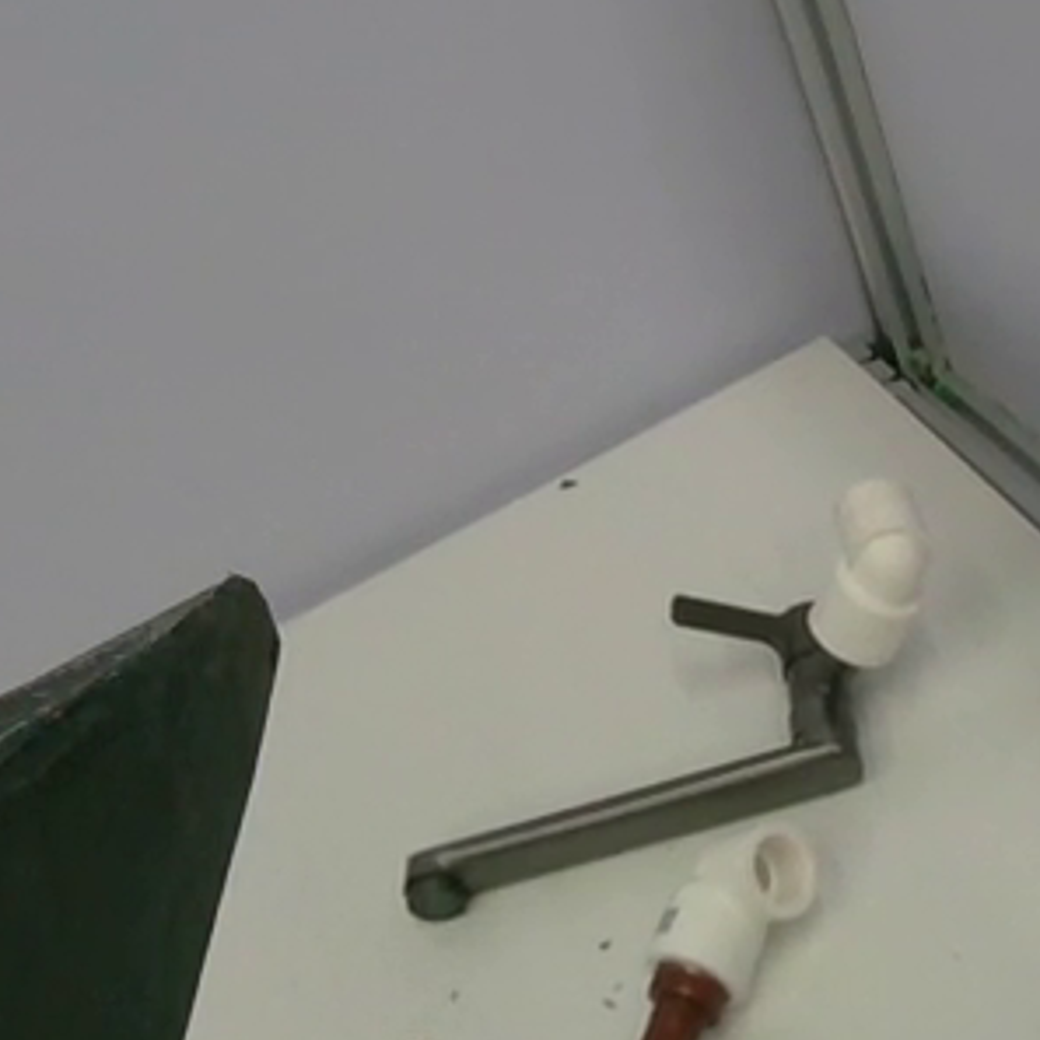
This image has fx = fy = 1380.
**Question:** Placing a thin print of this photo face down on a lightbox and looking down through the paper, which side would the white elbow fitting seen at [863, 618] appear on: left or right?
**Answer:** left

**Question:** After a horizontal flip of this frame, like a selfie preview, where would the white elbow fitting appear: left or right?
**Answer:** left

